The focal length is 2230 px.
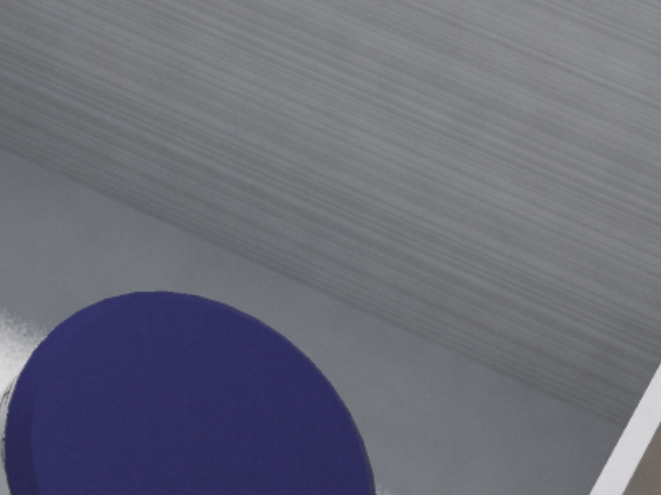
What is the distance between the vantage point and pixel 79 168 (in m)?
0.771

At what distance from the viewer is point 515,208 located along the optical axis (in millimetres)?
701

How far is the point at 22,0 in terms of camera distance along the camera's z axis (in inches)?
29.16

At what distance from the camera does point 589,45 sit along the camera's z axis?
657 millimetres

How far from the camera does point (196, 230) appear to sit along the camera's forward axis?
764 millimetres

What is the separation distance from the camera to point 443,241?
721mm

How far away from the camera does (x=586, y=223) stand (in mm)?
693

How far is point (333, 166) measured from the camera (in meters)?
0.723
